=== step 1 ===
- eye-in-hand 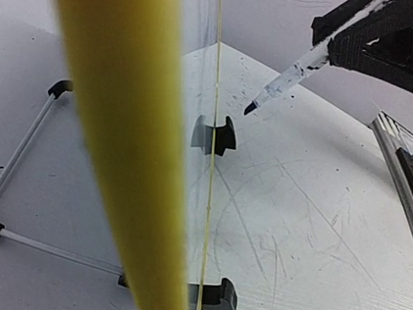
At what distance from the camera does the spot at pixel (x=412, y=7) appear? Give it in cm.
12.9 centimeters
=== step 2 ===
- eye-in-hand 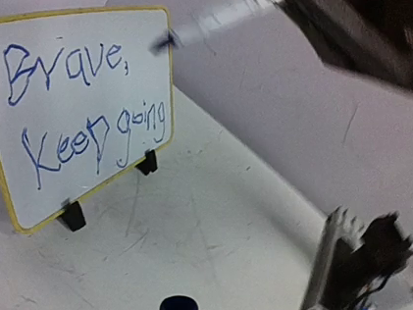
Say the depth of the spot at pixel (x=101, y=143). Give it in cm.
37.6 centimeters
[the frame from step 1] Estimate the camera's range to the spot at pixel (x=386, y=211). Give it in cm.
39.8 centimeters
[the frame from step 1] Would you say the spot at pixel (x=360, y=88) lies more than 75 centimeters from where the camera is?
No
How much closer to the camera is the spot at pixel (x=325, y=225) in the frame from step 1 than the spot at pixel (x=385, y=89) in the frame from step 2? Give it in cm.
26.1 centimeters
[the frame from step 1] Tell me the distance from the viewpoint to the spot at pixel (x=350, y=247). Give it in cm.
31.4 centimeters
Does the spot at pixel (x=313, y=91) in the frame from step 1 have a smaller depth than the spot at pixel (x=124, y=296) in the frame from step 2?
No
